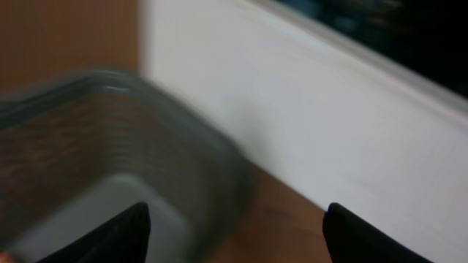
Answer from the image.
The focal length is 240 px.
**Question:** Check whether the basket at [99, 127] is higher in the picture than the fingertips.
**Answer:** Yes.

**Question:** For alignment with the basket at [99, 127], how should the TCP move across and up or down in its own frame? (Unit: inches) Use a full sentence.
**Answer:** To line the gripper up with the basket at [99, 127] in its own frame, it should move 8.6 in to the left and 3.5 in down.

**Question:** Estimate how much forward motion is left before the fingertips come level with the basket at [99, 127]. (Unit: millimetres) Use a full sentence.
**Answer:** The fingertips would draw level with the basket at [99, 127] after a forward move of 272 mm.

